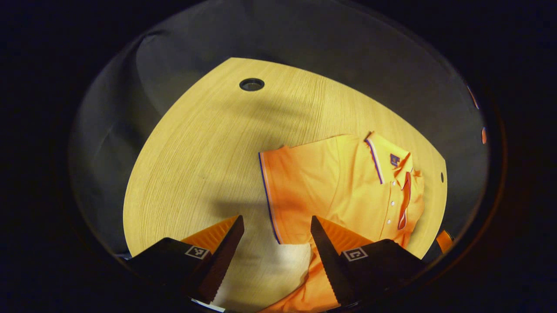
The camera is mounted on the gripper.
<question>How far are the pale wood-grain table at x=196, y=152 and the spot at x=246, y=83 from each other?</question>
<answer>Approx. 20.5 cm.</answer>
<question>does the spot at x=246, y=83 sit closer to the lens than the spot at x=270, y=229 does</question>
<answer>No.</answer>
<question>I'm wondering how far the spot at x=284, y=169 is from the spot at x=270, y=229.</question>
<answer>Approx. 10.3 cm.</answer>
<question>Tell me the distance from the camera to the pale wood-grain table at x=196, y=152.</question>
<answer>Approx. 19.7 cm.</answer>
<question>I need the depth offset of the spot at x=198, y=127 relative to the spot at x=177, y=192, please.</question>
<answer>Approx. 4.5 cm.</answer>
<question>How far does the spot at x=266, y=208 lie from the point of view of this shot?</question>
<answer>Approx. 18.4 cm.</answer>
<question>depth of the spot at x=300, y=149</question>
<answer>Approx. 22.4 cm.</answer>
